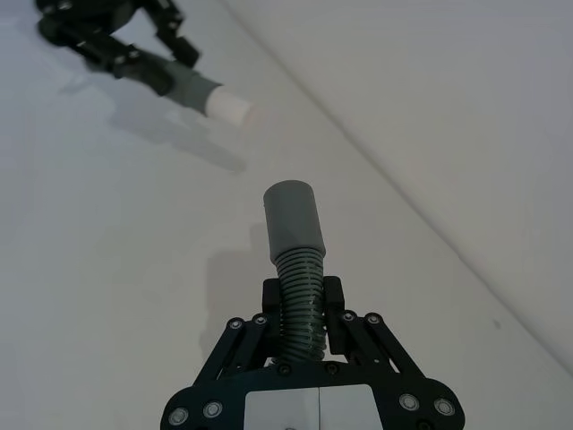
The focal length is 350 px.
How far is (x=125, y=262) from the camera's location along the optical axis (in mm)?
282

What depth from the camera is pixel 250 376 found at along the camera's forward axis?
0.111m

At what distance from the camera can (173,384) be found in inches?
9.70

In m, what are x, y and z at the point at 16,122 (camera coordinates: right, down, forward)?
(-0.250, -0.085, 0.320)

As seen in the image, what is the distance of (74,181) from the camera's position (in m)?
0.306

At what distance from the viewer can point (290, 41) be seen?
49.0cm

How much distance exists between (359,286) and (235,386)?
24.9 cm

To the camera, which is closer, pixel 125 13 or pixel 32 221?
pixel 125 13

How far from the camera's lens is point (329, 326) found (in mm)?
150

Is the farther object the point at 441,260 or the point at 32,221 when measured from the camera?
the point at 441,260

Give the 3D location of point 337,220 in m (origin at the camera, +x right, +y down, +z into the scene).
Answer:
(0.053, 0.006, 0.377)

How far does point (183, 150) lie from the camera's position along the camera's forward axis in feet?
1.174

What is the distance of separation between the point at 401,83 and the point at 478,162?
12.3 cm

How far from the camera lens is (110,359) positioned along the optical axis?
246 millimetres

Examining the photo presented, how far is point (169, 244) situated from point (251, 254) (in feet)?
0.234

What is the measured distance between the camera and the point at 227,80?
446 millimetres

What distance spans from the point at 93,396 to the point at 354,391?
0.209 m

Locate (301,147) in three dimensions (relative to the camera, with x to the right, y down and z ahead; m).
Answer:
(0.015, -0.081, 0.422)

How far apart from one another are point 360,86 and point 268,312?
36.5 cm

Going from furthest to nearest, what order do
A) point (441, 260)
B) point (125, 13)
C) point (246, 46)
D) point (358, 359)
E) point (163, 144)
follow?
point (246, 46) → point (441, 260) → point (163, 144) → point (125, 13) → point (358, 359)

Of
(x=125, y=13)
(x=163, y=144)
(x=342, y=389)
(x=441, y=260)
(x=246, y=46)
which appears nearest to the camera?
(x=342, y=389)

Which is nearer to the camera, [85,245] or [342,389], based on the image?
[342,389]

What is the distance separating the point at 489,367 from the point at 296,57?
44.2 centimetres
